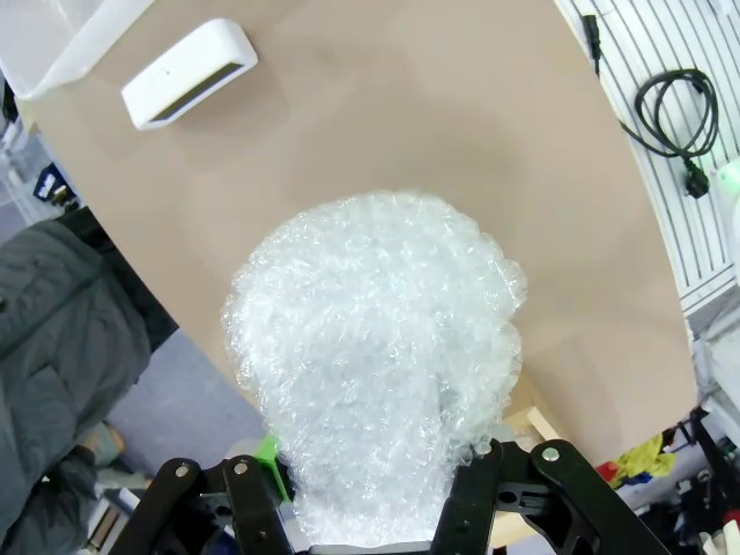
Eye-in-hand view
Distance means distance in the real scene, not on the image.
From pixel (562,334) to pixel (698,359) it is 159.3 cm.
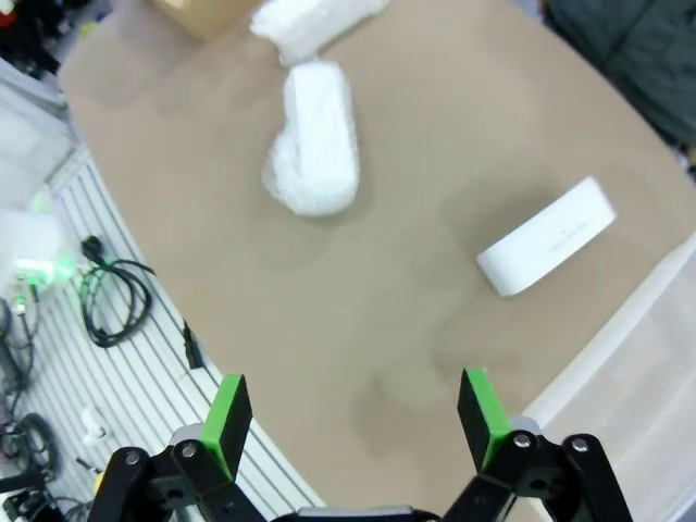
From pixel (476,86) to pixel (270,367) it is 39.9 cm.
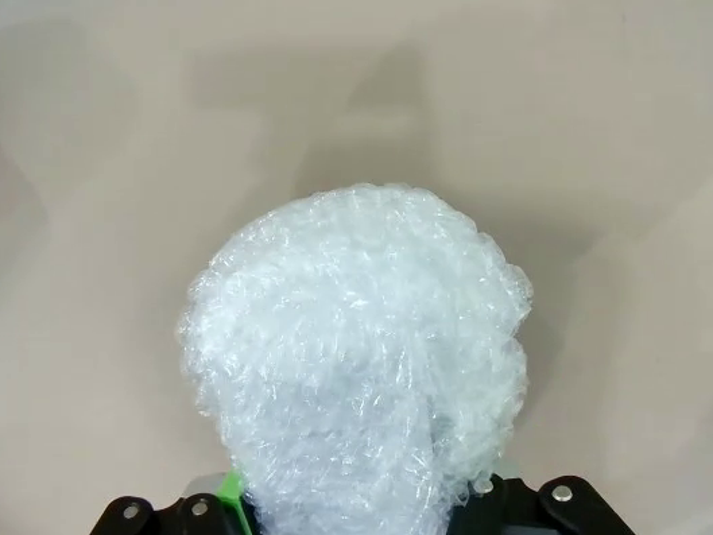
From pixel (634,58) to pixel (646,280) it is 9.1 cm.
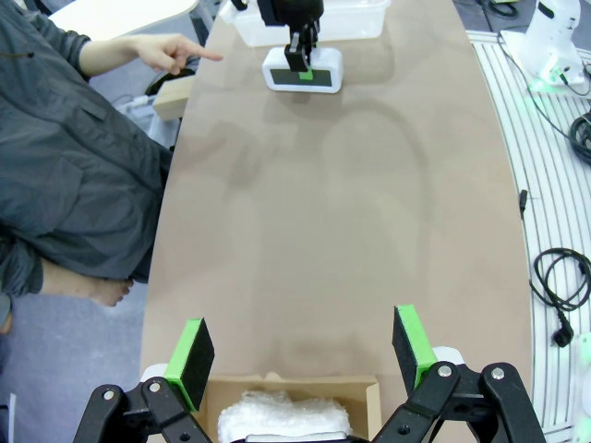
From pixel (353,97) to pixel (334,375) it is 45.9 cm.
